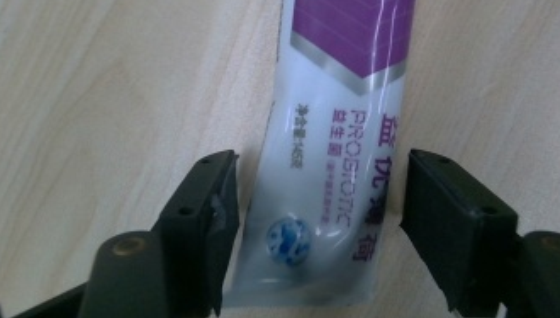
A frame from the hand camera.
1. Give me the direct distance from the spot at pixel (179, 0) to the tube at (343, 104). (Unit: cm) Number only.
6.7
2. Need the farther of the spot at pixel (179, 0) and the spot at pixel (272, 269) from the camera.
spot at pixel (179, 0)
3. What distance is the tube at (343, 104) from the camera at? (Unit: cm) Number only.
9.2
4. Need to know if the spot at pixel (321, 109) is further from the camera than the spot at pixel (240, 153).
No.
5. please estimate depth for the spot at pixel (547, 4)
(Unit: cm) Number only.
10.8
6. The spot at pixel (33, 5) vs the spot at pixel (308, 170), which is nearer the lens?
spot at pixel (308, 170)
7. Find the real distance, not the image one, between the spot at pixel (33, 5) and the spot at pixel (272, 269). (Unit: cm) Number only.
11.6
